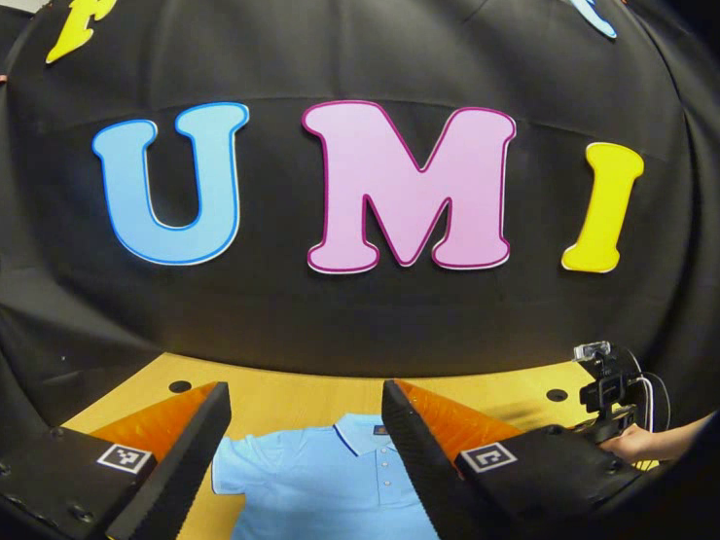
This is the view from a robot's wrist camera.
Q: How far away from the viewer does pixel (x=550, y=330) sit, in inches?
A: Around 24.1in
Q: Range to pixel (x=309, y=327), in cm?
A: Around 59.4cm
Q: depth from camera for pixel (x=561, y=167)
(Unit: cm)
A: Around 45.7cm
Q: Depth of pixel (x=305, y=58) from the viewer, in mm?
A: Around 380mm
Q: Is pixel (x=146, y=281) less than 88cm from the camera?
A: Yes
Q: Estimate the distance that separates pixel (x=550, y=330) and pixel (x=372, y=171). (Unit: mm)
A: Around 559mm
